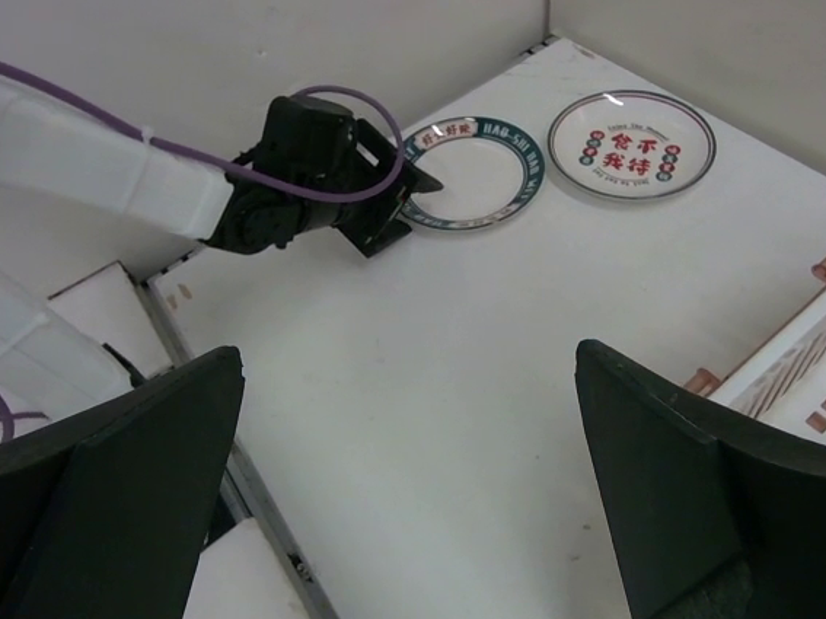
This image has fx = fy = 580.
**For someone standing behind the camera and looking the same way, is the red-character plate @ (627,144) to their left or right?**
Right

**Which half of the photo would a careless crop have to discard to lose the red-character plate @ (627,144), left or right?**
Right

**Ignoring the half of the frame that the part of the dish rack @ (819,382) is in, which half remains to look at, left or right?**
Left

